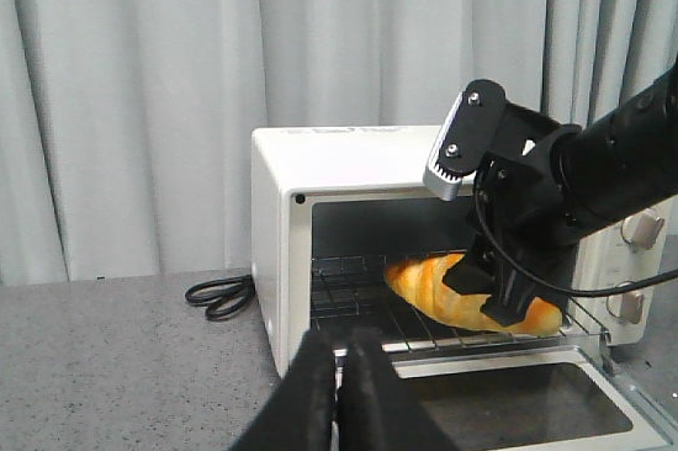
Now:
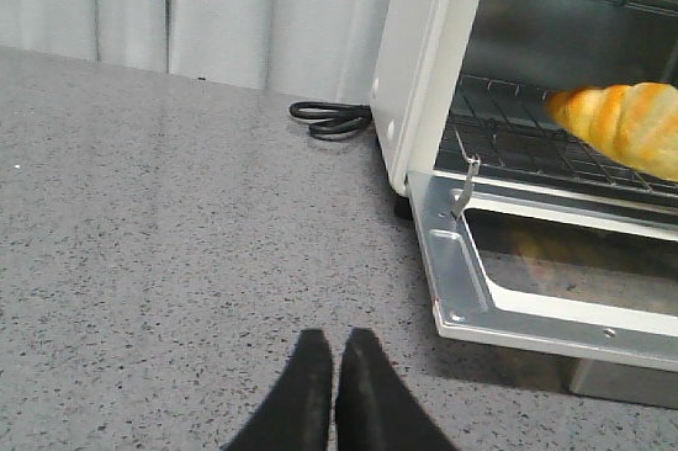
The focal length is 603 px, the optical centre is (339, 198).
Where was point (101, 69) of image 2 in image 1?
[7, 294]
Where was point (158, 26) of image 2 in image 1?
[53, 244]
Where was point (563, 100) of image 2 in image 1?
[395, 274]
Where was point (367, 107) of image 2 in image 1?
[251, 277]
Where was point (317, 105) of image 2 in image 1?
[208, 284]
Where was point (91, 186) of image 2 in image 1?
[26, 442]
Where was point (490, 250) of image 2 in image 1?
hidden
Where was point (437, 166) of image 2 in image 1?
hidden
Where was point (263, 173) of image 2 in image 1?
[171, 378]
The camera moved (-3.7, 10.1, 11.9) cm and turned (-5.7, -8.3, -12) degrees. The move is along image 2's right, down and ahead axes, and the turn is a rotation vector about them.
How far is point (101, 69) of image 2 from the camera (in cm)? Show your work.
Match in image 1: (7, 294)
Lens distortion: small
Corrected for the turn = (7, 294) rotated by (5.7, 8.3, 12) degrees = (109, 172)
Parallax in y = 172 - 69 = 103 px
Pixels from centre = 172 - 198 = -26 px
Depth = (focal length * move down - pixels from centre * move ahead) / parallax = (603 * 10.1 - (-26) * 11.9) / 103 = (6090.3 - (-309.4)) / 103 = 6399.7 / 103 = 62.1 cm
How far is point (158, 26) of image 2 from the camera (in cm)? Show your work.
Match in image 1: (53, 244)
Lens distortion: small
Corrected for the turn = (53, 244) rotated by (5.7, 8.3, 12) degrees = (156, 135)
Parallax in y = 135 - 26 = 109 px
Pixels from centre = 135 - 198 = -63 px
Depth = (focal length * move down - pixels from centre * move ahead) / parallax = (603 * 10.1 - (-63) * 11.9) / 109 = (6090.3 - (-749.7)) / 109 = 6840 / 109 = 62.8 cm
